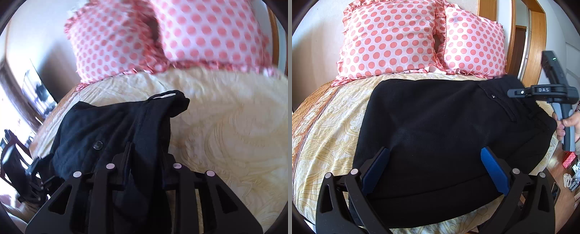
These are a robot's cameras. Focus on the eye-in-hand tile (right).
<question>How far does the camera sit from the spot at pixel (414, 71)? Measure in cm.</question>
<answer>39.7 centimetres.</answer>
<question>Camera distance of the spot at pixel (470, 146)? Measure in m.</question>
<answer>0.115 metres.</answer>
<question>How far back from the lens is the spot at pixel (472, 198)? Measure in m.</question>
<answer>0.077 metres.</answer>
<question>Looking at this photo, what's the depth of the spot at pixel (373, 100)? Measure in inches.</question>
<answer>5.9 inches.</answer>
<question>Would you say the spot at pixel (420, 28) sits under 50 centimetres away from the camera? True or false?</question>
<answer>True.</answer>
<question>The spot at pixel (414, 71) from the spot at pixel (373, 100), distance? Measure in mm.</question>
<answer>291 millimetres.</answer>
